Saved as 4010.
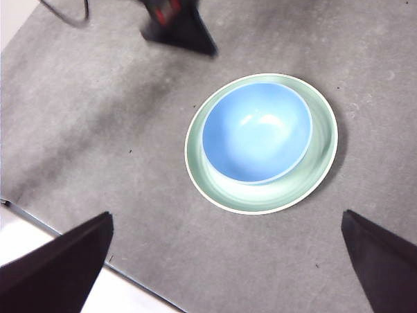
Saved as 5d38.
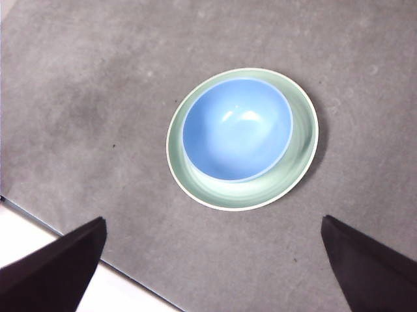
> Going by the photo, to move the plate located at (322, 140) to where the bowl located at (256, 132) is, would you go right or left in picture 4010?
left
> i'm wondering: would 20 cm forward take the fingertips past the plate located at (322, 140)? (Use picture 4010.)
no
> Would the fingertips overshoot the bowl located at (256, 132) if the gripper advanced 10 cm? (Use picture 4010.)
no
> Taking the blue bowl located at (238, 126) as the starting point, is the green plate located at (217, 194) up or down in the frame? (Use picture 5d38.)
down
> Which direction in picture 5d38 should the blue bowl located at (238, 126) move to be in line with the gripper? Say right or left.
left
